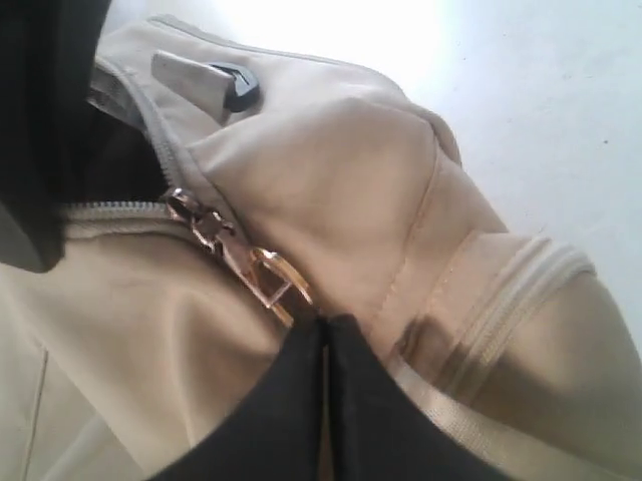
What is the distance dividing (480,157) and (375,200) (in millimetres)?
199

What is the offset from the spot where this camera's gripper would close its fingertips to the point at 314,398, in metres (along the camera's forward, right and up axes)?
(-0.037, -0.003, 0.002)

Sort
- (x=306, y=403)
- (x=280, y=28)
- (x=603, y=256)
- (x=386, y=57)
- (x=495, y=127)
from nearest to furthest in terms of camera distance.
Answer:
(x=306, y=403), (x=603, y=256), (x=495, y=127), (x=386, y=57), (x=280, y=28)

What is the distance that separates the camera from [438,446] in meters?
0.07

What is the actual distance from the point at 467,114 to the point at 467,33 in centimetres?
7.5

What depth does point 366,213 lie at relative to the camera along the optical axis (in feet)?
0.44

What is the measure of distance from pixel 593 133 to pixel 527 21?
0.11m

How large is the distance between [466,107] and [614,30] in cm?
9.7

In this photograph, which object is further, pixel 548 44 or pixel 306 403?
pixel 548 44

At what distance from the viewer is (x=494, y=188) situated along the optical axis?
296 millimetres

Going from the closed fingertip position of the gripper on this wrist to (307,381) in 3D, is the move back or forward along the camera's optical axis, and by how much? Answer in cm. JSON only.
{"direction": "back", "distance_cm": 3.4}

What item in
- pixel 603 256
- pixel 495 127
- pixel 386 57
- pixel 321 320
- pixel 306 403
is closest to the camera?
pixel 306 403

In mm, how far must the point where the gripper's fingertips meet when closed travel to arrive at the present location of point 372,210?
39

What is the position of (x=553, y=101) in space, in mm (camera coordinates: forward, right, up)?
(308, 144, 72)

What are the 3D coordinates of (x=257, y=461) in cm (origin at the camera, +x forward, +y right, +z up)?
(6.2, -0.8, -3.0)

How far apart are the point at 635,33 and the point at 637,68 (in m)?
0.03

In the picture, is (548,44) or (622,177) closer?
(622,177)

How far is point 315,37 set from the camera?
17.64 inches

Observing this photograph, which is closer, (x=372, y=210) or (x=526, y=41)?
(x=372, y=210)

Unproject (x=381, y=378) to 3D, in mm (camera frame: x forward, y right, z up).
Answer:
(87, 11, -28)

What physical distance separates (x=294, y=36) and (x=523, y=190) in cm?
27.8

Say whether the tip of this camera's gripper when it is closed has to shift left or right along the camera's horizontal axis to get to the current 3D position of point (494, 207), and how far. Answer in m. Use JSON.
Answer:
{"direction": "right", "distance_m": 0.100}

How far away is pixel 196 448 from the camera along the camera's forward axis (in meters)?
0.07

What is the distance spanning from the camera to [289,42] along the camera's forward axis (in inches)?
18.44

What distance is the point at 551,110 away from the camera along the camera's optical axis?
30.6 cm

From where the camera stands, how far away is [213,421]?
0.13 metres

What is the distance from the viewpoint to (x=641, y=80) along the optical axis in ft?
0.94
